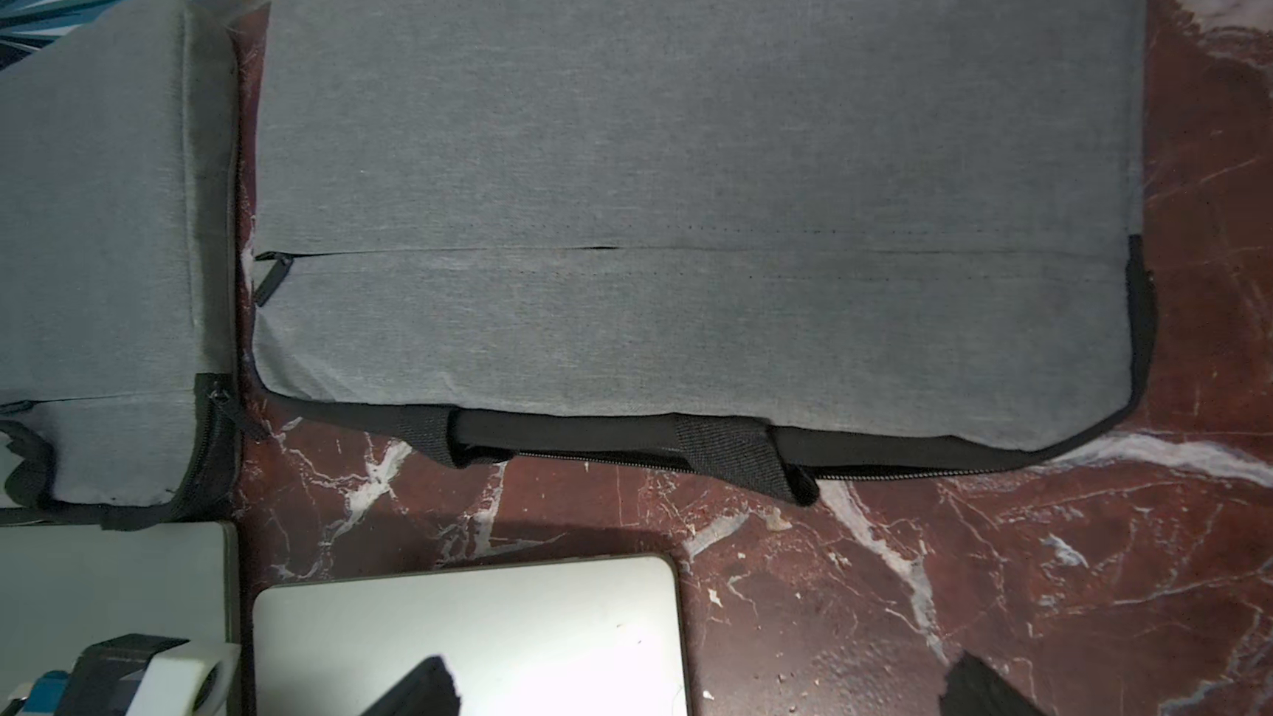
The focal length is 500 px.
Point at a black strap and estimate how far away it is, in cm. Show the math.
Position in the image: (725, 446)
Edges: (675, 429), (805, 472)
Size in the image = sqrt((805 - 675)^2 + (472 - 429)^2) = 137 px
True size: about 5.1 cm
Distance from the camera = focal length * true size / size in the image = 500 * 5.1 / 137 = 18.6 cm
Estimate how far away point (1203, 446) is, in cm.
17.3
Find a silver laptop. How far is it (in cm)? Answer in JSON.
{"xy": [558, 643], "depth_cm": 23.2}
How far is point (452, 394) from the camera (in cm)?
22.2
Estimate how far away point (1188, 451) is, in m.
0.174
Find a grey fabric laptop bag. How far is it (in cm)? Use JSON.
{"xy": [730, 222], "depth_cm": 19.2}
